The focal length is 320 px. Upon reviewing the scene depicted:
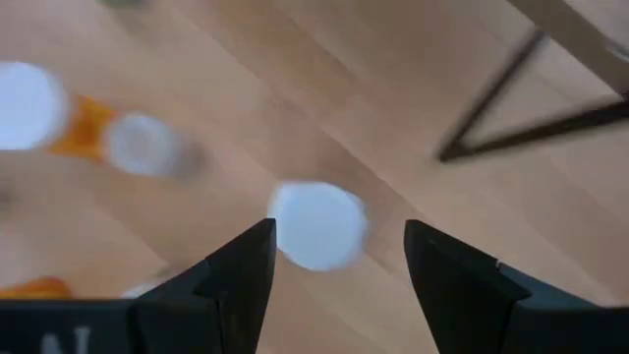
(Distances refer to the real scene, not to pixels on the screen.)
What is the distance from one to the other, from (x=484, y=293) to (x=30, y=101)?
20.8 cm

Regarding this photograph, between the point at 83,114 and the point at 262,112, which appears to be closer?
the point at 83,114

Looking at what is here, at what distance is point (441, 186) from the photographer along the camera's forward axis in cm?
23.3

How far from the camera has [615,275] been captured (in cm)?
23.4

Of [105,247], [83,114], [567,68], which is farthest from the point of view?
[567,68]

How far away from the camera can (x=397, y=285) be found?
225 millimetres

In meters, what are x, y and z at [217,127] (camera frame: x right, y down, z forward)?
(-0.068, -0.036, 0.227)

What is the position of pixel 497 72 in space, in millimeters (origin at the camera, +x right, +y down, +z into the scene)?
(143, -81, 243)

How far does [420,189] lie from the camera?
9.13 inches

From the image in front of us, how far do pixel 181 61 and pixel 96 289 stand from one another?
6.68 inches

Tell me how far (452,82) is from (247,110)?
0.156 metres

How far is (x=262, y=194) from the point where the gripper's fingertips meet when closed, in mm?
125

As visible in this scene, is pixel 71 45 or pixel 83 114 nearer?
pixel 83 114

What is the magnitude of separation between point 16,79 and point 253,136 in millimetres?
128

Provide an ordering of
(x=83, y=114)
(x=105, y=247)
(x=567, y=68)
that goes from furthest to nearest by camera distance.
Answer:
1. (x=567, y=68)
2. (x=105, y=247)
3. (x=83, y=114)

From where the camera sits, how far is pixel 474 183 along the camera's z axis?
0.235 metres

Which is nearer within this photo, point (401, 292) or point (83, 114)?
point (83, 114)

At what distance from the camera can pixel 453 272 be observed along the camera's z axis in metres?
0.074

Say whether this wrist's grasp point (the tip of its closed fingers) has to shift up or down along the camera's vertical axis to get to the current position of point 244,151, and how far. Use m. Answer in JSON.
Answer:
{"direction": "up", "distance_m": 0.036}

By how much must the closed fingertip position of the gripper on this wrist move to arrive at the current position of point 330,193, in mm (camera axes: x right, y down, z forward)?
(-2, -11, 33)

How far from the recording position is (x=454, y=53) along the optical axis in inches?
9.51

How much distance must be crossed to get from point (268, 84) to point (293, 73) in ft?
0.065

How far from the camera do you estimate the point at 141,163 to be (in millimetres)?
165

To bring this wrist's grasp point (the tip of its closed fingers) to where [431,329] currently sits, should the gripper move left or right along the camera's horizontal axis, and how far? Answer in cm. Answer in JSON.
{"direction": "right", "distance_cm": 2.2}

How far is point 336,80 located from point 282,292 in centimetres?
15.8

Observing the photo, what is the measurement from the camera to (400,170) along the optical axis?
232 millimetres

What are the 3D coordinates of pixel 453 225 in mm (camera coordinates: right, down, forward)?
(103, 36, 231)
